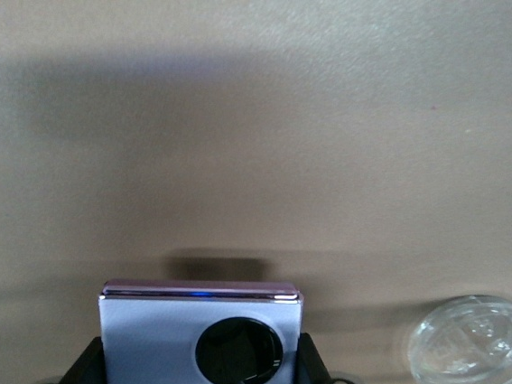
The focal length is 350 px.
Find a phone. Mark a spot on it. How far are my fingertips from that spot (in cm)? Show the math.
Where the fingertips would meet: pixel (202, 345), depth ≈ 16.4 cm
Phone: pixel (200, 347), depth ≈ 13.2 cm
Ahead = object depth − fingertip depth = 13.2 − 16.4 = -3.2 cm
Right of the fingertips ≈ 0.2 cm
Down from the fingertips ≈ -1.1 cm
Total distance = √(ahead² + right² + down²) = √((-3.2)² + 0.2² + (-1.1)²) = 3.4 cm
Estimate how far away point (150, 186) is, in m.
0.14
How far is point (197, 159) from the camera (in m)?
0.14
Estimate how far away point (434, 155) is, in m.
0.13
